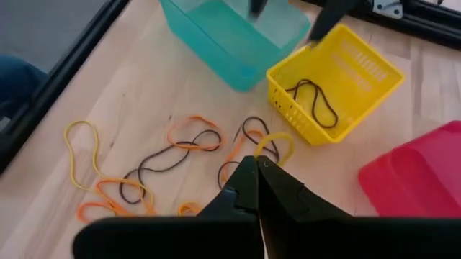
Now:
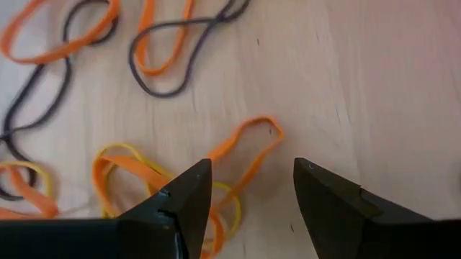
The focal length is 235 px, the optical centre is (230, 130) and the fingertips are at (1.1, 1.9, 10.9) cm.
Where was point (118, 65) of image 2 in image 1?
[210, 165]
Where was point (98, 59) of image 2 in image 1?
[202, 158]
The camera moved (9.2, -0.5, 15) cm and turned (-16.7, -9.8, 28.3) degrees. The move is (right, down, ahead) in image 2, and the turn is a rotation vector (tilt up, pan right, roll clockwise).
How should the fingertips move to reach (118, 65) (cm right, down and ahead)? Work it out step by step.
Match in image 1: (210, 165)
Lens distortion: small
Without the rotation = (210, 165) rotated by (16.7, 9.8, -28.3) degrees = (251, 94)
Shift in x = 251 - 118 = 133 px
Pixels from centre = 251 - 230 = 21 px
Depth = (focal length * move right - pixels from centre * move ahead) / shift = (235 * 9.2 - 21 * 15) / 133 = (2162 - 315) / 133 = 1847 / 133 = 13.9 cm
Right of the camera = (x - centre x) * depth / focal length = (118 - 230) * 13.9 / 235 = -6.6 cm
Down from the camera = (y - centre y) * depth / focal length = (65 - 130) * 13.9 / 235 = -3.8 cm
Offset = (right, down, depth) - fingertips = (-6.6, -3.8, 13.9) - (1.1, 1.9, 10.9) = (-7.7, -5.7, 3.0) cm
Between the fingers? no
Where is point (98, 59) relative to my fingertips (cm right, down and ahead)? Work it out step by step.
Match in image 1: (202, 158)
Lens distortion: small
Without the rotation = (202, 158) rotated by (16.7, 9.8, -28.3) degrees = (241, 92)
Shift in x = 241 - 98 = 143 px
Pixels from centre = 241 - 230 = 11 px
Depth = (focal length * move right - pixels from centre * move ahead) / shift = (235 * 9.2 - 11 * 15) / 143 = (2162 - 165) / 143 = 1997 / 143 = 14.0 cm
Right of the camera = (x - centre x) * depth / focal length = (98 - 230) * 14.0 / 235 = -7.9 cm
Down from the camera = (y - centre y) * depth / focal length = (59 - 130) * 14.0 / 235 = -4.2 cm
Offset = (right, down, depth) - fingertips = (-7.9, -4.2, 14.0) - (1.1, 1.9, 10.9) = (-9.0, -6.1, 3.1) cm
Between the fingers? no
